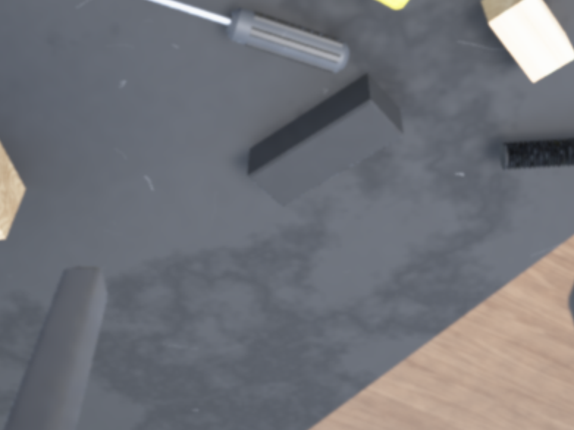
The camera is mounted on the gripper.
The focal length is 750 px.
Question: How much more distant than the block at (527, 28) is the surface at (329, 391) in cm? A rough figure will do. Say it as you would aloud.
Answer: Twenty-six centimetres.

Question: Need depth of the screwdriver at (273, 35) from the camera. I need it in cm. A rough figure will do. Say it as you would aloud.
Answer: Thirty-five centimetres.

Question: How far back from the lens is the surface at (75, 185) in cm? A rough figure will do. Say it as you would aloud.
Answer: Forty-five centimetres.

Question: Which object lies further away from the lens, the surface at (535, 374) or the surface at (386, 226)?
Answer: The surface at (535, 374).

Question: I'd like the distance from the camera to the surface at (9, 104). I need it in cm. A rough figure will do. Say it as you would aloud.
Answer: Forty centimetres.

Question: Work out how far the surface at (113, 99) is from the camera's viewpoint. I need it in cm. A rough figure will do. Say it as you would aloud.
Answer: Forty centimetres.

Question: What depth would a depth sensor at the camera report for the surface at (0, 69) in cm? A rough figure will do. Say it as you would aloud.
Answer: Thirty-nine centimetres.

